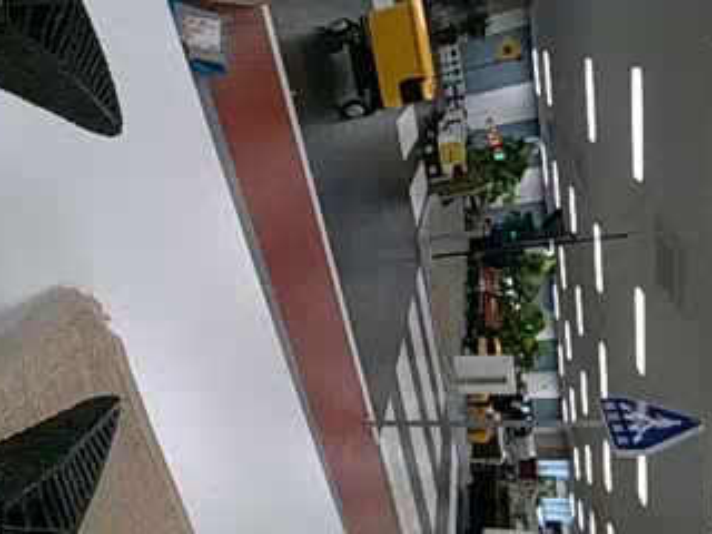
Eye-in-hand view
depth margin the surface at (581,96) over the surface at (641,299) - 203cm.
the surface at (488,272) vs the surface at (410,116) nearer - The surface at (410,116).
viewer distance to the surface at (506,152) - 912cm.
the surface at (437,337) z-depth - 713cm.
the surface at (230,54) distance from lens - 221cm.
